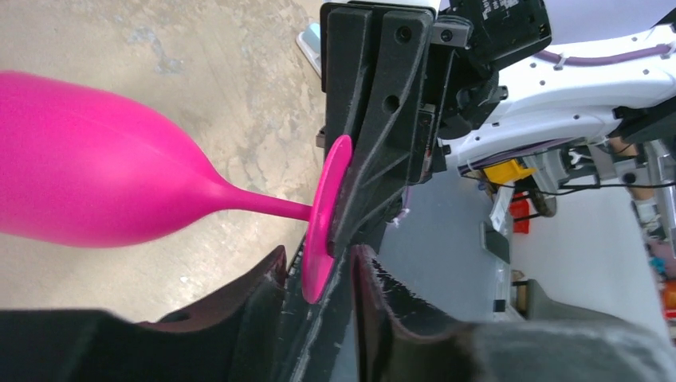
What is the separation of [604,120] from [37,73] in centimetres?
55.1

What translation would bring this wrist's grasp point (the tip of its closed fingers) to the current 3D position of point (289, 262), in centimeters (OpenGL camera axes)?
(-5.7, -5.8, -27.1)

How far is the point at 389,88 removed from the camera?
6.71 inches

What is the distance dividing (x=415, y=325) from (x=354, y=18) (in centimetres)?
15.1

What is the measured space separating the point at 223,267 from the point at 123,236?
229mm

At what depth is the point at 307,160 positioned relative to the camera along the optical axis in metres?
0.48

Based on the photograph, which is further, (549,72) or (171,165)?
(549,72)

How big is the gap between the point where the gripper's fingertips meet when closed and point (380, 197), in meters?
0.07

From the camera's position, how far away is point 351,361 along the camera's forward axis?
43.8 cm

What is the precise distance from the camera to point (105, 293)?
0.920ft

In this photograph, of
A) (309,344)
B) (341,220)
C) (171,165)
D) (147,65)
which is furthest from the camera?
(309,344)

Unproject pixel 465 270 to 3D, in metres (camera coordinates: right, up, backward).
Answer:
(0.255, -0.160, -0.710)

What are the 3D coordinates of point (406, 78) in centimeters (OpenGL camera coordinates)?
(3.1, 5.7, -16.8)

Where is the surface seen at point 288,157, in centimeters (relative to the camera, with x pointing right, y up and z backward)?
(-7.4, 4.9, -45.9)

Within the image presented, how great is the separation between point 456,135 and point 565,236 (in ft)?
9.10

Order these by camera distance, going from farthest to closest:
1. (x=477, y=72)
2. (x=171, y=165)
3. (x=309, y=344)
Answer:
(x=309, y=344)
(x=477, y=72)
(x=171, y=165)

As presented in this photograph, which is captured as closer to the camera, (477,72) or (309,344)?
(477,72)

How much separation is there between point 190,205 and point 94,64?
0.27 metres

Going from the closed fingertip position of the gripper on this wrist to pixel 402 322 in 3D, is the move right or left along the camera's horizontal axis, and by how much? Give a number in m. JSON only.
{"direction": "right", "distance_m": 0.020}

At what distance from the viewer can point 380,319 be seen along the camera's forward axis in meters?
0.08

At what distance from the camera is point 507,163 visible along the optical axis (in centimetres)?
84.4

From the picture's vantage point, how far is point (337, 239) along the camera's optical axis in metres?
0.17

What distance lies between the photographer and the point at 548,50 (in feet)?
1.05

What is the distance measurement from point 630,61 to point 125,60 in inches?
19.03

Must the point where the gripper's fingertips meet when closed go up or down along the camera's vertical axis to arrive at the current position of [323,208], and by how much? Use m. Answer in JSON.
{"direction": "up", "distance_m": 0.019}

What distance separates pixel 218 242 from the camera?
361 mm

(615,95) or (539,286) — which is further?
(539,286)
